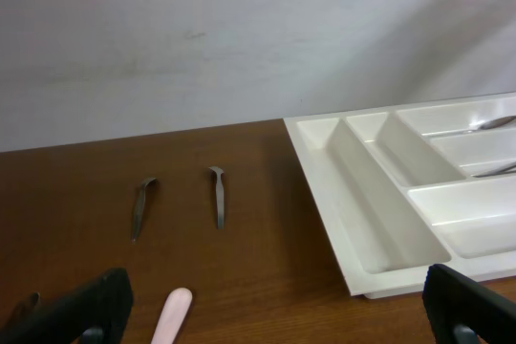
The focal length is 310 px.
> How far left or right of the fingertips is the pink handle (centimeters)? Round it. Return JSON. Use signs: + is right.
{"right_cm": -9}
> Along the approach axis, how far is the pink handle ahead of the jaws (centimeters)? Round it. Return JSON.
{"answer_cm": 12}
